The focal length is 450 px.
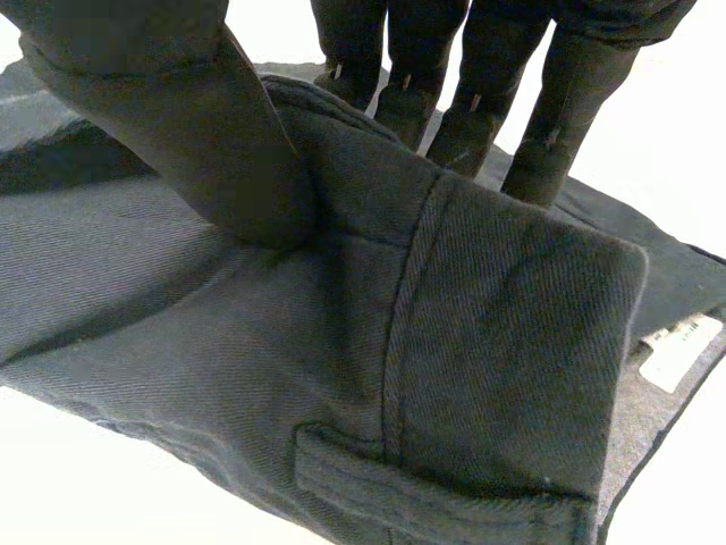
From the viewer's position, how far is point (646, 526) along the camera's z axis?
0.688 feet

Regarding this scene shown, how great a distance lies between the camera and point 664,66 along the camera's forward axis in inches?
21.81

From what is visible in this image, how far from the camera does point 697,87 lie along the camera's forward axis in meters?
0.541

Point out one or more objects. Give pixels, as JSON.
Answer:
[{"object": "waistband", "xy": [477, 342]}]

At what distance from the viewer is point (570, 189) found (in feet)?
1.119

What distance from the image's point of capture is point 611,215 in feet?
1.076
